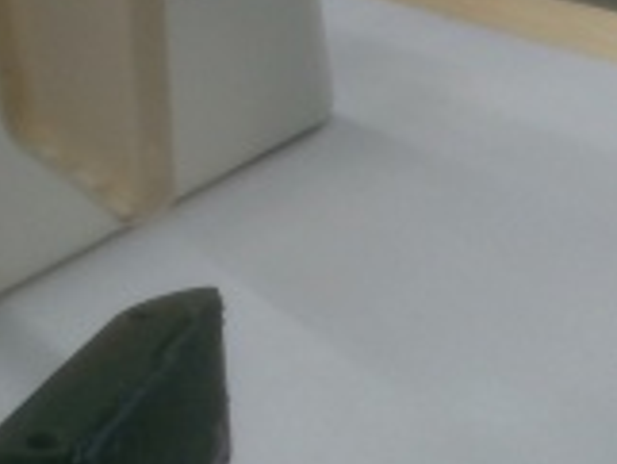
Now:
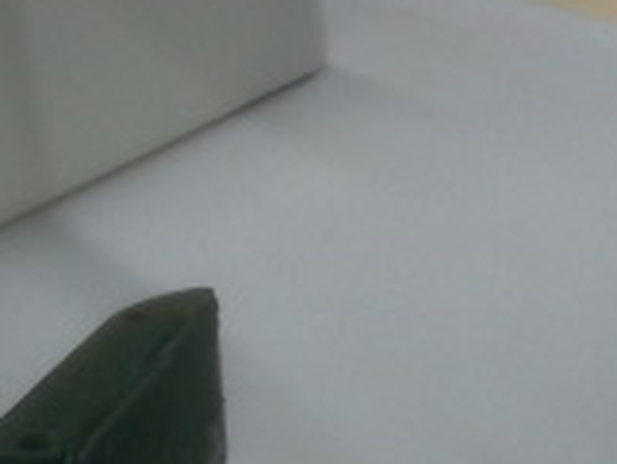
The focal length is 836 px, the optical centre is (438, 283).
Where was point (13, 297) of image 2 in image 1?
[12, 370]
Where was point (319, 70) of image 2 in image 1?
[325, 122]
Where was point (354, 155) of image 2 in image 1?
[361, 212]
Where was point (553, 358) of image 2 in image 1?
[569, 436]
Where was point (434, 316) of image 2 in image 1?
[445, 389]
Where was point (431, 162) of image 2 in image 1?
[440, 220]
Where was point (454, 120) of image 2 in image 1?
[463, 174]
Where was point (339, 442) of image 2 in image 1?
out of view
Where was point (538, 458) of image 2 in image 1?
out of view
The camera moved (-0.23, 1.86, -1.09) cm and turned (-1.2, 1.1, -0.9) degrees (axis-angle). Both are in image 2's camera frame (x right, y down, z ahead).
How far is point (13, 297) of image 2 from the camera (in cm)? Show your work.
Match in image 1: (12, 370)
Lens distortion: small
With the camera's turn undone = (12, 370) rotated by (1.2, -1.1, 0.9) degrees = (-9, 346)
Shift in y = 346 − 297 = 49 px
Pixels from centre = 346 − 283 = 63 px
Depth = (focal length × move down − pixels from centre × move ahead) / shift = (836 × 1.86 − 63 × (-1.09)) / 49 = (1554.96 − (-68.67)) / 49 = 1623.63 / 49 = 33.1 cm
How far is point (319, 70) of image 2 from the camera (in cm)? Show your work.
Match in image 1: (325, 122)
Lens distortion: small
With the camera's turn undone = (325, 122) rotated by (1.2, -1.1, 0.9) degrees = (311, 101)
Shift in y = 101 − 70 = 31 px
Pixels from centre = 101 − 283 = -182 px
Depth = (focal length × move down − pixels from centre × move ahead) / shift = (836 × 1.86 − (-182) × (-1.09)) / 31 = (1554.96 − 198.38) / 31 = 1356.58 / 31 = 43.8 cm
